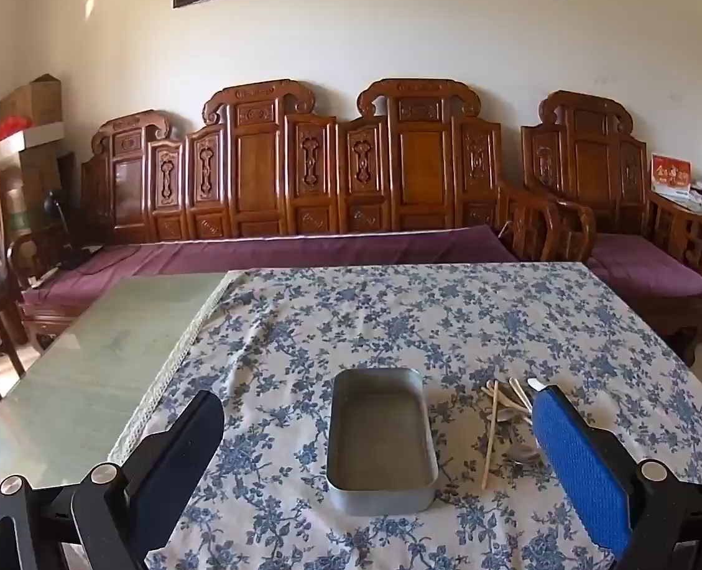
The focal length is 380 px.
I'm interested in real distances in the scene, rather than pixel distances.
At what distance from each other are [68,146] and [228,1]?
121.0 centimetres

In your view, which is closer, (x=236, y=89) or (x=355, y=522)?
(x=355, y=522)

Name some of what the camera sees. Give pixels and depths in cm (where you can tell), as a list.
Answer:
- empty grey metal tin (382, 440): 48.2 cm
- blue-flowered tablecloth (317, 334): 72.5 cm
- glass-topped table (118, 334)

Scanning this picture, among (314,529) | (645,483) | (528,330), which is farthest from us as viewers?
(528,330)

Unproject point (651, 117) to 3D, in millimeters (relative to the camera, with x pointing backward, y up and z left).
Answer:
(-1365, 867, -1517)

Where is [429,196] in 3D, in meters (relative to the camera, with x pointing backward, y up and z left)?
(-1.560, 0.376, -0.328)

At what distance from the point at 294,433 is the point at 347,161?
1.283 m

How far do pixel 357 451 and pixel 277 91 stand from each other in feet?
4.952

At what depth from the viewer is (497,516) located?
1.165 feet

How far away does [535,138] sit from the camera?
1.464 meters

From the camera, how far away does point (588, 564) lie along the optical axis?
0.881 ft

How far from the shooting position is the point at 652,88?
1303 mm

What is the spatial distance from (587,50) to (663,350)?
1527mm

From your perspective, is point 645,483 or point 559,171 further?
point 559,171

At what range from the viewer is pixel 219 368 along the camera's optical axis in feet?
2.107

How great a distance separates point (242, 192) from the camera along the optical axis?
1.621 metres

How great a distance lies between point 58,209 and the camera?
1.428m

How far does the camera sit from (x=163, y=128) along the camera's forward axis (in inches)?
62.15
